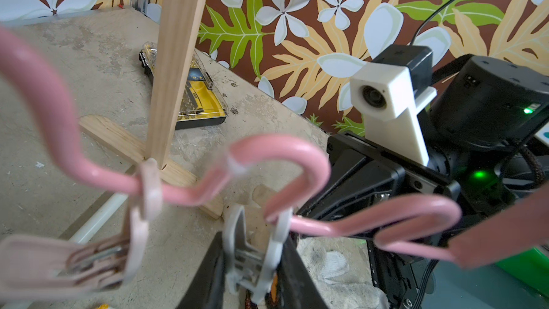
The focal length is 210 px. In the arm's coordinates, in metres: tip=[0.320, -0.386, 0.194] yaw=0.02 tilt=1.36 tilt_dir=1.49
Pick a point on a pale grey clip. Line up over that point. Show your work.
Pale grey clip: at (240, 260)
Going straight down, the gripper lands at: (253, 241)
Gap right in the picture ≈ -0.007 m
Gap up in the picture ≈ -0.010 m
Picture right, in the arm's axes = (cos(yaw), sin(yaw)) = (cos(0.02), sin(0.02)) = (1.000, 0.020)
Picture up, in the arm's axes = (-sin(yaw), cos(yaw)) = (-0.020, 1.000)
Move = gap right · picture right + gap up · picture up = -0.007 · (1.000, 0.020) + (-0.010) · (-0.020, 1.000) = (-0.007, -0.010) m
Goal = tip + move = (0.320, -0.386) + (-0.007, -0.010) = (0.313, -0.396) m
Length of the move = √((-0.007)² + (-0.010)²) = 0.012 m
Lined up already (within 0.02 m)? 0.012 < 0.02, so yes
